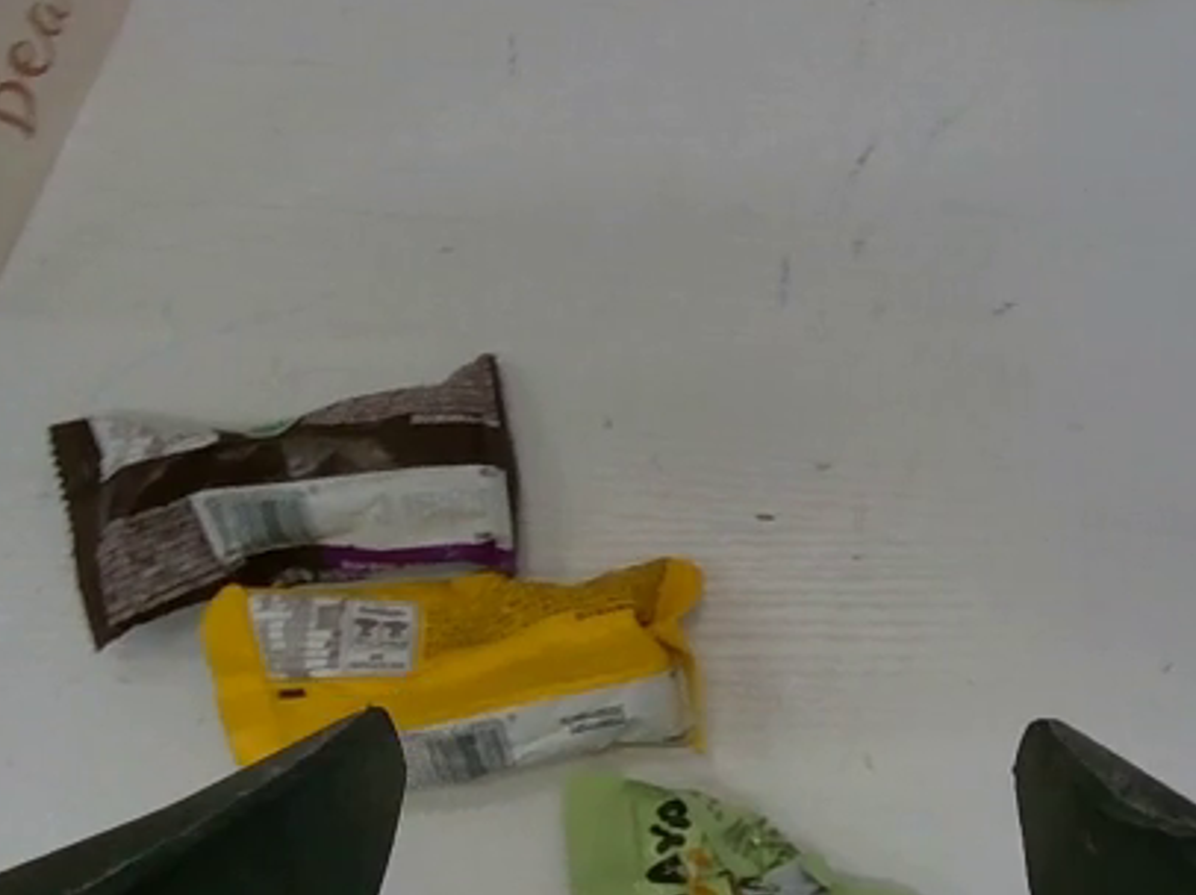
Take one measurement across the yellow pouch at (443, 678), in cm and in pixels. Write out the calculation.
True span ≈ 12.4 cm
Endpoints: (219, 692), (692, 663)
Apparent span = √((692 - 219)² + (692 - 663)²) = 474 px
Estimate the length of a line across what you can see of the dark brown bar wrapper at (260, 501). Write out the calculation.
True span ≈ 11.5 cm
Endpoints: (76, 535), (513, 456)
Apparent span = √((513 - 76)² + (535 - 456)²) = 444 px
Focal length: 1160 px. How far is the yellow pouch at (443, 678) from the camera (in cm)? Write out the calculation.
Depth = focal length · true span / apparent span = 1160 · 12.4 / 474 = 30.3 cm
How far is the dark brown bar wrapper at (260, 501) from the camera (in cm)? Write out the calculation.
Depth = focal length · true span / apparent span = 1160 · 11.5 / 444 = 30.0 cm
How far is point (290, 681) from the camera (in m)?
0.29
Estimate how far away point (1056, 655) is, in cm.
32.1
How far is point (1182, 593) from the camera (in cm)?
32.4
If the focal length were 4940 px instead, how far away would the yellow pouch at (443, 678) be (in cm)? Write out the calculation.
Depth = focal length · true span / apparent span = 4940 · 12.4 / 474 = 129.2 cm
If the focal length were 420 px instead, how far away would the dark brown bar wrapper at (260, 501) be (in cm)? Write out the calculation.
Depth = focal length · true span / apparent span = 420 · 11.5 / 444 = 10.9 cm
